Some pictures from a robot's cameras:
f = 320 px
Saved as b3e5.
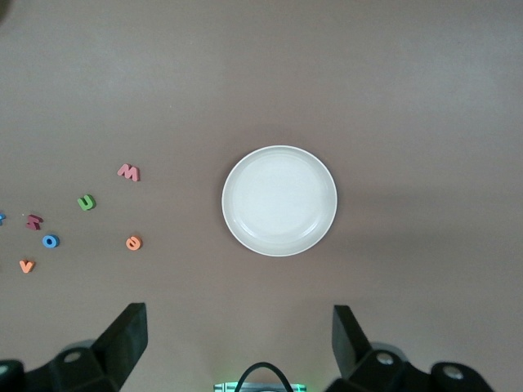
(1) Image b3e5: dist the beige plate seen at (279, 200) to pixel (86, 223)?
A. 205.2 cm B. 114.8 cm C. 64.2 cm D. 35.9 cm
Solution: D
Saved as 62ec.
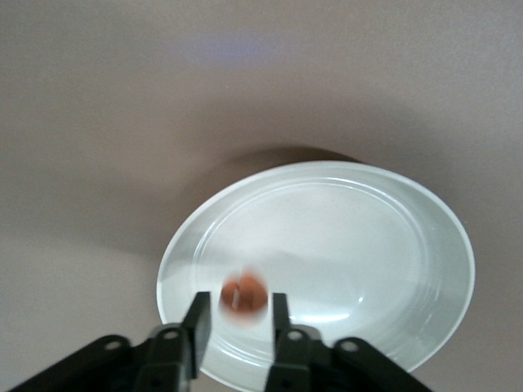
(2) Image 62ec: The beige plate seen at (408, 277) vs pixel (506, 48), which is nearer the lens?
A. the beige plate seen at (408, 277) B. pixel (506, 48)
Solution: B
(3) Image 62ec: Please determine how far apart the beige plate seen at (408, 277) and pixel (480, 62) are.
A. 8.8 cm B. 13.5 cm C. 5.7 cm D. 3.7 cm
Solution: B
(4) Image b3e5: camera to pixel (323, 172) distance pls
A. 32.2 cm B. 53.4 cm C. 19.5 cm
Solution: B
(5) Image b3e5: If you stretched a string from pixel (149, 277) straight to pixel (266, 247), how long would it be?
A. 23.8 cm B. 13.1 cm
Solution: A
